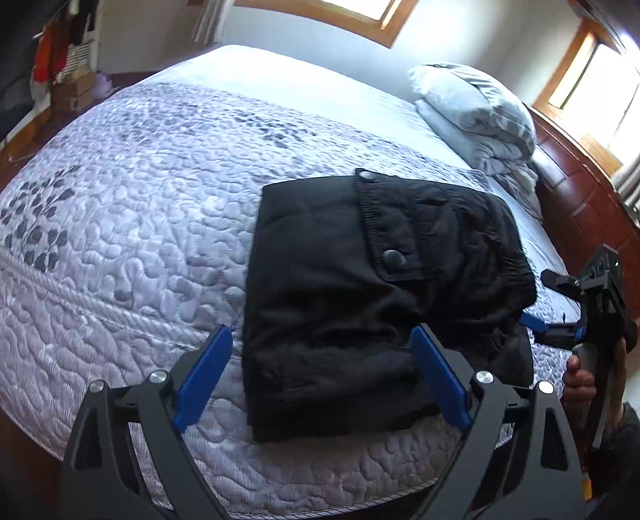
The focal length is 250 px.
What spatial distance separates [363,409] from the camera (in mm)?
140

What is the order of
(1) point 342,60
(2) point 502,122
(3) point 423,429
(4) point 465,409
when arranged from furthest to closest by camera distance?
(1) point 342,60 → (2) point 502,122 → (3) point 423,429 → (4) point 465,409

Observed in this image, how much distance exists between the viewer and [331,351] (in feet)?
0.491

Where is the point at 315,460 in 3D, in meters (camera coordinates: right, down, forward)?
(-0.005, 0.158, 0.149)

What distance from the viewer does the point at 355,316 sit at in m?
0.157

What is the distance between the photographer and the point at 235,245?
0.767ft

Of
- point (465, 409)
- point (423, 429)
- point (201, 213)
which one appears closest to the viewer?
point (465, 409)

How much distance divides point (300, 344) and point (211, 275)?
109 mm

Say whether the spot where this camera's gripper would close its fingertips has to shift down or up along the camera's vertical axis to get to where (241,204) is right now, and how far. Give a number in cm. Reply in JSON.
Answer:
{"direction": "up", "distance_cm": 10.2}

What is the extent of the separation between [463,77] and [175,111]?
1373mm

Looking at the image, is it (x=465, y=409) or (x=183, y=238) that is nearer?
(x=465, y=409)

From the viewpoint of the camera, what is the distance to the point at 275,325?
0.157m

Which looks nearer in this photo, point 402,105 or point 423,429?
point 423,429

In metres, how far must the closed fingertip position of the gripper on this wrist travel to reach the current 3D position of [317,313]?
0.028

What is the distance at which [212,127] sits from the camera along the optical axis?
36.4cm

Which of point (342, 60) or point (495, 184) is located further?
point (342, 60)

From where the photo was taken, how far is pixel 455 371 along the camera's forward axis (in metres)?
0.079

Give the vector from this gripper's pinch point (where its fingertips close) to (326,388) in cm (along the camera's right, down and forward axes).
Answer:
(0.3, 4.2, 0.5)

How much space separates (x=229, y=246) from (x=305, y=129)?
0.395m

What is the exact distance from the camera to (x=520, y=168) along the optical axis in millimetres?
931

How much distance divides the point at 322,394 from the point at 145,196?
0.899 ft

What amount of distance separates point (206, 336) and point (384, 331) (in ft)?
0.450

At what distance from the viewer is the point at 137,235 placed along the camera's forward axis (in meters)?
0.194

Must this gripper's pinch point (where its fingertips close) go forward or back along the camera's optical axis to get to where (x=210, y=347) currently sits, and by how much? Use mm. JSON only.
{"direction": "back", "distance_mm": 36}

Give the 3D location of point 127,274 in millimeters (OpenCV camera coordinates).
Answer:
(-175, 11, 170)

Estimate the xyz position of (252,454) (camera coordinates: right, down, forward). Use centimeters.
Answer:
(-5.2, 14.4, 13.7)

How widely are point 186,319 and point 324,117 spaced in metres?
0.646
